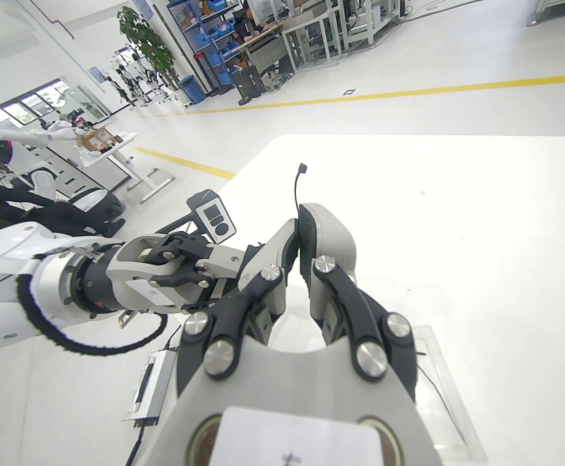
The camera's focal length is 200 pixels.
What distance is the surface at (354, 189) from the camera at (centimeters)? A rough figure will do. I'd say 41 centimeters.
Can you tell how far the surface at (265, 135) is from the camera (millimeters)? 2405 millimeters.
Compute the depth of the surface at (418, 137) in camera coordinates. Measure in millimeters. About 416 millimeters.
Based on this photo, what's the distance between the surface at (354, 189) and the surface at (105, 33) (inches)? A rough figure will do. It comes to 290 inches.
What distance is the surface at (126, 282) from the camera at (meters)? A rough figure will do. I'd estimate 0.18 meters.
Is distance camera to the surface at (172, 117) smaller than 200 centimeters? no
